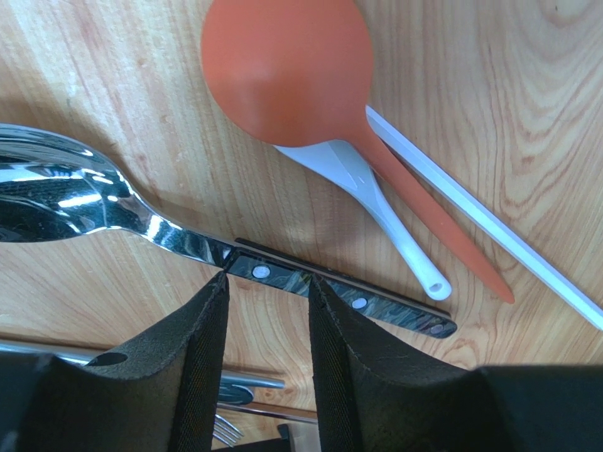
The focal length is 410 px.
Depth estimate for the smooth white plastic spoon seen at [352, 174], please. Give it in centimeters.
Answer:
~13.2 centimeters
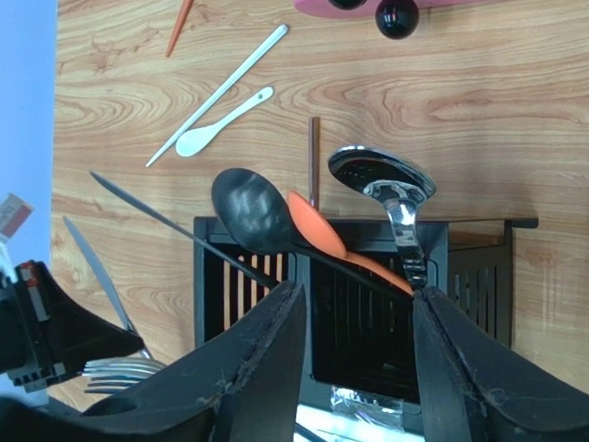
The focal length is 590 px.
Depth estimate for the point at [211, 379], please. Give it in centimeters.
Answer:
~8.7 centimeters
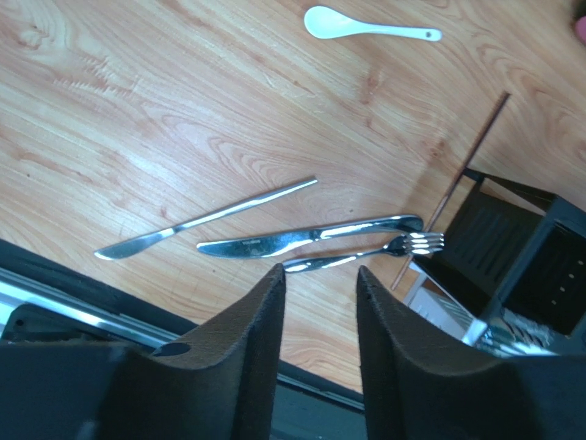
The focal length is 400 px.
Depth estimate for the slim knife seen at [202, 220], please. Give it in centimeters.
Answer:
~38.0 centimeters
